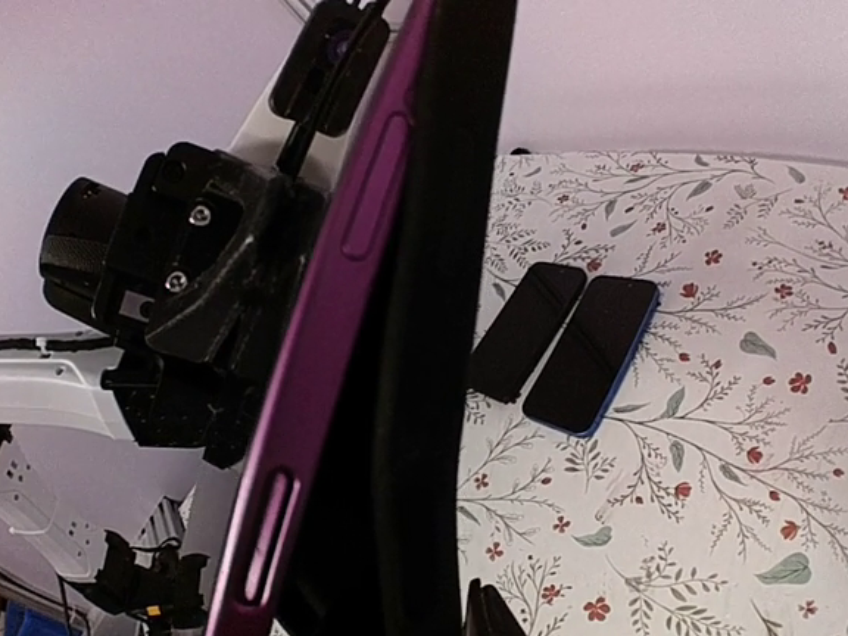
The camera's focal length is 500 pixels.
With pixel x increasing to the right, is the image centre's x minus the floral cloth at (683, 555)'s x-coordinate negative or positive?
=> negative
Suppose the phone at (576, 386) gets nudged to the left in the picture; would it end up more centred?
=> yes
